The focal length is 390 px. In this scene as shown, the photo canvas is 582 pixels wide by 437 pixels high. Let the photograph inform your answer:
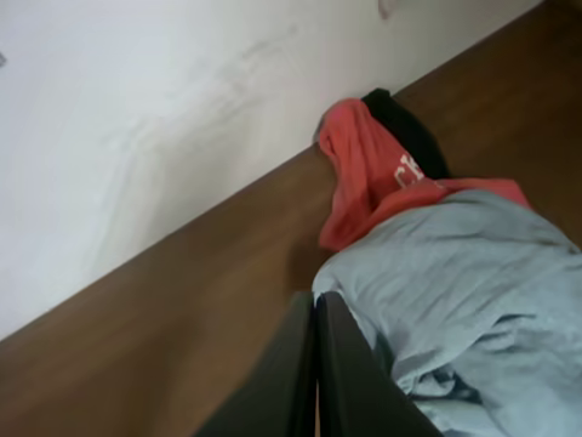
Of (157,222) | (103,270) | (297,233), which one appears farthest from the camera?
(103,270)

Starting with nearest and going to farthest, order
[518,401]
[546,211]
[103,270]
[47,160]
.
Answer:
[518,401], [546,211], [47,160], [103,270]

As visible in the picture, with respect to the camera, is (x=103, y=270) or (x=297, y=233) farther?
(x=103, y=270)

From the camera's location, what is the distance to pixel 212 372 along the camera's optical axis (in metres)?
0.53

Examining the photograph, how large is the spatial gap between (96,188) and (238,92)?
22.5 cm

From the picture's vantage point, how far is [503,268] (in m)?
0.31

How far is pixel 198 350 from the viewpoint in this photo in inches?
21.90

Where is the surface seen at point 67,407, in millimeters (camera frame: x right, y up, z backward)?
(-340, -288, -620)

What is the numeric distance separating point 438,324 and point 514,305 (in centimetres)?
6.0

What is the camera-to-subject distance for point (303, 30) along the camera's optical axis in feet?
1.43

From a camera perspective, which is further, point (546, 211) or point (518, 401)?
point (546, 211)

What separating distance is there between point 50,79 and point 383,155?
1.209ft

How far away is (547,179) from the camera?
43.3 cm

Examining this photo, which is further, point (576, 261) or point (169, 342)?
point (169, 342)

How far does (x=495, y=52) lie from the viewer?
20.61 inches

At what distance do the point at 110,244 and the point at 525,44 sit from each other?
2.191ft

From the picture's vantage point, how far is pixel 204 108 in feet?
1.57

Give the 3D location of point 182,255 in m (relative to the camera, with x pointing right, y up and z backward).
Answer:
(-0.170, -0.058, -0.635)

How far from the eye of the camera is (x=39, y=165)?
470 mm

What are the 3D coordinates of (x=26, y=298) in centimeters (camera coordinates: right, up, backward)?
(-43.2, -13.0, -66.8)

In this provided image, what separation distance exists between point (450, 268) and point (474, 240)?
0.03 meters

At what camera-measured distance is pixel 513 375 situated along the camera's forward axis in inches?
11.58

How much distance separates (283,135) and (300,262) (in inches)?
7.12
